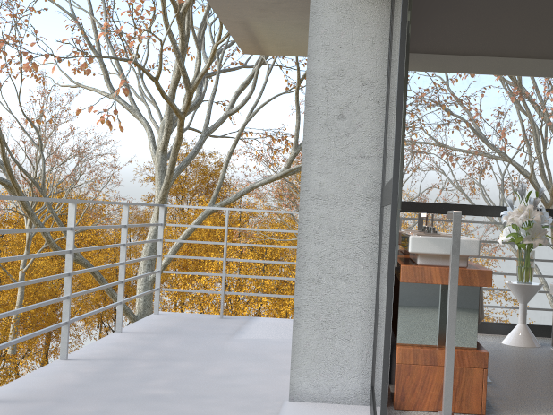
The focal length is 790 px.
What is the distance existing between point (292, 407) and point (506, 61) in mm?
3940

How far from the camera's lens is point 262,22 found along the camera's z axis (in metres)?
5.84

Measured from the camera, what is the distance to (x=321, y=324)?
3.95m

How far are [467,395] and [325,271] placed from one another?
3.03 ft

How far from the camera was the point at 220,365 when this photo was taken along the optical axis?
15.8 ft

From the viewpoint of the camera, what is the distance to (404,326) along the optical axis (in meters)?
3.93

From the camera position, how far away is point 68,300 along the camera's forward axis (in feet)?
15.7

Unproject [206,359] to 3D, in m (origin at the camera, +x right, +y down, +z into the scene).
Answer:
(-0.43, 0.94, 4.96)

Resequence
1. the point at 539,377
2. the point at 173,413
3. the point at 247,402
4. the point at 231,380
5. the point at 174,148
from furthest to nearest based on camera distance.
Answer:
the point at 174,148 → the point at 539,377 → the point at 231,380 → the point at 247,402 → the point at 173,413

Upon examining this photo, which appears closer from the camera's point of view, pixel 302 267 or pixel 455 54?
pixel 302 267

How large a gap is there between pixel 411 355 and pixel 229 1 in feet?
8.91

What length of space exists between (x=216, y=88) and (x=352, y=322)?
15.9 metres

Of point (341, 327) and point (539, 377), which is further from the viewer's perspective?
point (539, 377)

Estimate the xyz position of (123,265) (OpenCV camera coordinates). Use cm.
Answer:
(-110, 42, 586)

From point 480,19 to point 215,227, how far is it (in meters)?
2.86

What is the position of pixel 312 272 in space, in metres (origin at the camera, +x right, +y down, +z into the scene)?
(0.18, 0.32, 3.96)

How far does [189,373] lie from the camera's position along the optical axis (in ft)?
14.9

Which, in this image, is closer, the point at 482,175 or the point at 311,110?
the point at 311,110

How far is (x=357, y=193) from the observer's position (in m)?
3.94

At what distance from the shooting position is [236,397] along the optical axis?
13.1ft

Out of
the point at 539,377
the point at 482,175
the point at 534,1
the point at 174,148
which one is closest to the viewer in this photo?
the point at 539,377

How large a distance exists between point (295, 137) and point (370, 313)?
14.0 metres

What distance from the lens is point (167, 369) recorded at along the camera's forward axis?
462 centimetres
